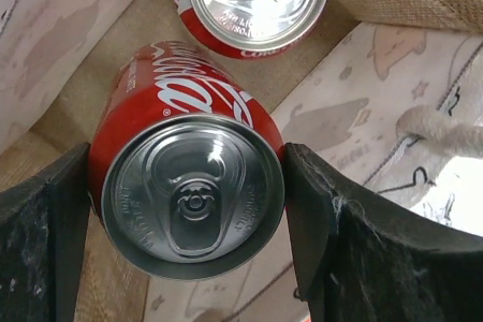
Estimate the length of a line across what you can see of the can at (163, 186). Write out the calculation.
Physical span ≈ 5.9 cm
Endpoints: (111, 241), (250, 97)
Span in pixels = √((250 - 111)² + (241 - 97)²) = 200 px
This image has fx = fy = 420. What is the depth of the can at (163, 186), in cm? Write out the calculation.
Depth = focal length · physical span / span in pixels = 420 · 5.9 / 200 = 12.4 cm
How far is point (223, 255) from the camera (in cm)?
12.5
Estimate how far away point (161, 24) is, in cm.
26.9
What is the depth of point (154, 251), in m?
0.121
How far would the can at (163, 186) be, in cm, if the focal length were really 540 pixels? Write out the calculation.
Depth = focal length · physical span / span in pixels = 540 · 5.9 / 200 = 15.9 cm
